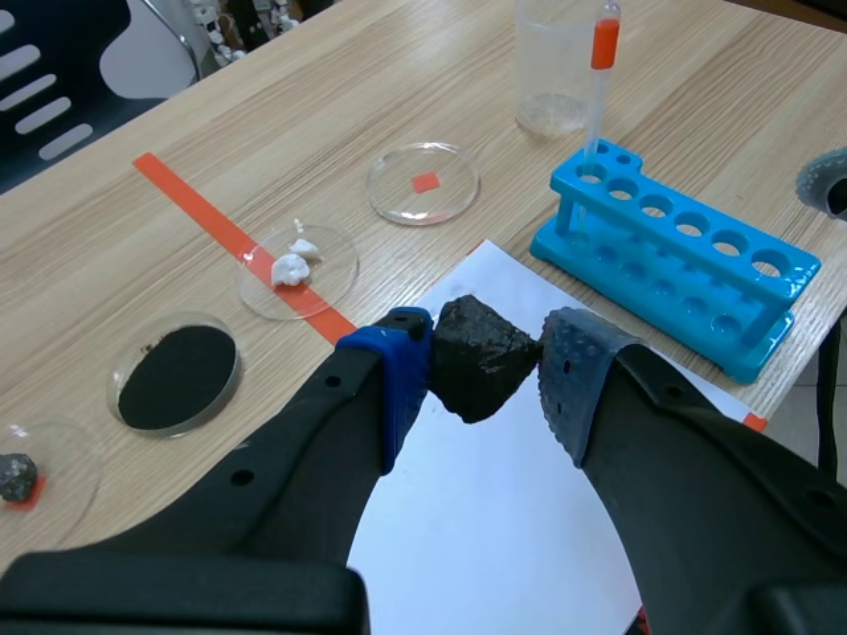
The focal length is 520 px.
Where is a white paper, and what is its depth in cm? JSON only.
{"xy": [486, 536], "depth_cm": 27.8}
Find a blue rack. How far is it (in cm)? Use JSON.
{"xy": [651, 265], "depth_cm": 34.6}
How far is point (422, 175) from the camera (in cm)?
43.8
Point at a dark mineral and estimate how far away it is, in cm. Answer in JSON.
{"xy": [483, 357], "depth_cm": 13.5}
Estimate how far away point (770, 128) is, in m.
0.434
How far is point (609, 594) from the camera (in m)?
0.258
